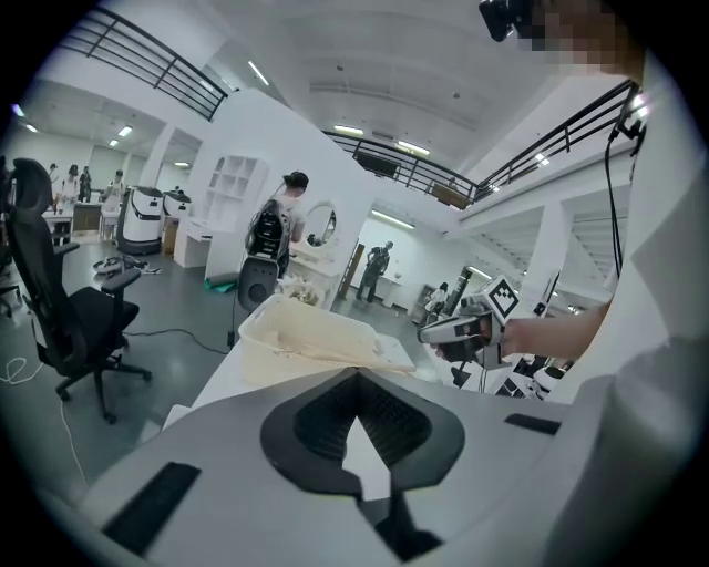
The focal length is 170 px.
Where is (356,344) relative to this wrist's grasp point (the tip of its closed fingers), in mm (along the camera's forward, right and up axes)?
(483, 2, -163)

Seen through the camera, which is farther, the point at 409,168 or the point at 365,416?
the point at 409,168

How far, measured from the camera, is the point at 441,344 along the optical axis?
0.906 feet

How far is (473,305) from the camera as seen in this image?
275mm

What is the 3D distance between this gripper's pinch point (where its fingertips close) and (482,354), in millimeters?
266

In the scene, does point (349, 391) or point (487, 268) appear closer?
point (349, 391)

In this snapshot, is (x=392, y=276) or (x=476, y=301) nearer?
(x=476, y=301)

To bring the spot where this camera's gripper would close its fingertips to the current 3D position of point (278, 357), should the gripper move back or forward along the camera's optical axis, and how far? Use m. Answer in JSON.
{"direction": "forward", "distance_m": 0.204}

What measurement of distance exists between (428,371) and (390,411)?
271.1cm

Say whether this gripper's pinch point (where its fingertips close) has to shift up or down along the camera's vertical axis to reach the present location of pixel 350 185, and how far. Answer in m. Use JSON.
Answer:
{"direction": "up", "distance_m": 1.399}

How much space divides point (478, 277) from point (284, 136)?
5662mm

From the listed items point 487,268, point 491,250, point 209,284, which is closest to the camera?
point 209,284

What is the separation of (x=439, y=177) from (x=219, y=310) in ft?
16.207

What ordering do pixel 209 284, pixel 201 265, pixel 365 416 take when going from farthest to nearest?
pixel 201 265
pixel 209 284
pixel 365 416

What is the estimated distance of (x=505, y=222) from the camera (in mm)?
1836

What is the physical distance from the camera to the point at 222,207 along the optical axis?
214.6 centimetres

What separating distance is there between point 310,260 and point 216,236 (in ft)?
4.463

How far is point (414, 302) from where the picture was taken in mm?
4579

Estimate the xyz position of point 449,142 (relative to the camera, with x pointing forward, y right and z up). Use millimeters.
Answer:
(4029, 3119, 4696)

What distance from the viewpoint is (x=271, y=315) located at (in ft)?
1.690

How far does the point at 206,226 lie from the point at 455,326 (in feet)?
9.127

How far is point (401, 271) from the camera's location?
14.689 ft

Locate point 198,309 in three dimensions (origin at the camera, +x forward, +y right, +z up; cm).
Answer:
(146.9, -172.1, -26.4)

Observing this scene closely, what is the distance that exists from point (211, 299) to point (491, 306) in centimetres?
249.5

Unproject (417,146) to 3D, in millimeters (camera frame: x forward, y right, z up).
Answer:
(4785, 2277, 5003)

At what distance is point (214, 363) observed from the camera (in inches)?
42.58

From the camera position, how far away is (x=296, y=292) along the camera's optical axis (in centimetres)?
59.2
